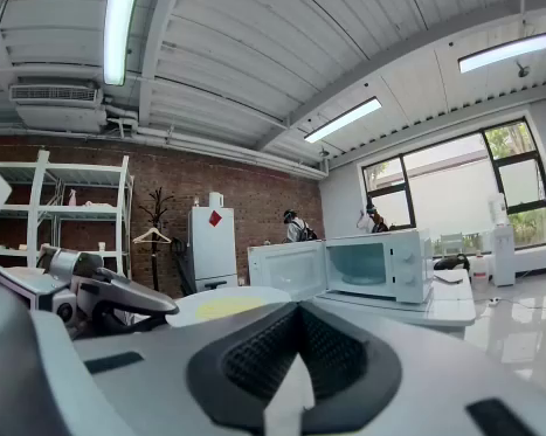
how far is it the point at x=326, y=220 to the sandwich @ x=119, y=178 I can't spot any sandwich.
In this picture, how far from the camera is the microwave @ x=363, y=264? Its depth is about 0.81 m.
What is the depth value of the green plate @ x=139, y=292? There isn't a green plate in this view.
